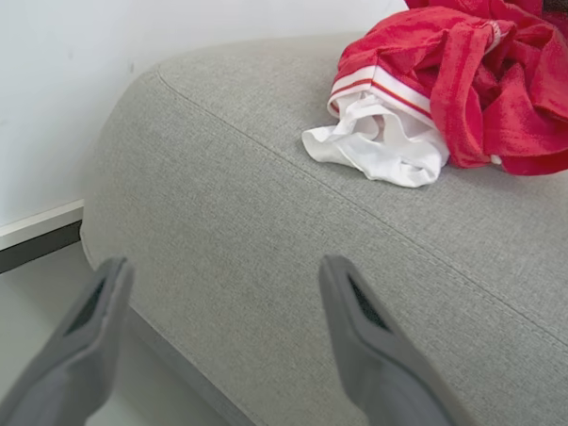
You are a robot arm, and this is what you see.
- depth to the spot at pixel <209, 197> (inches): 14.5
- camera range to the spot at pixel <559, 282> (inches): 12.6
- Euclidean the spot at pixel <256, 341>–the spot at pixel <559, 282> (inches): 8.4
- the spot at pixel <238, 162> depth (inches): 14.3
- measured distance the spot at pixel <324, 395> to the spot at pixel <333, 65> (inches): 12.0
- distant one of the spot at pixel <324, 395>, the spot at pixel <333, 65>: spot at pixel <333, 65>
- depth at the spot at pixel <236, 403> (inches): 16.3
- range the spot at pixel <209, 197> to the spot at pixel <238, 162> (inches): 1.4
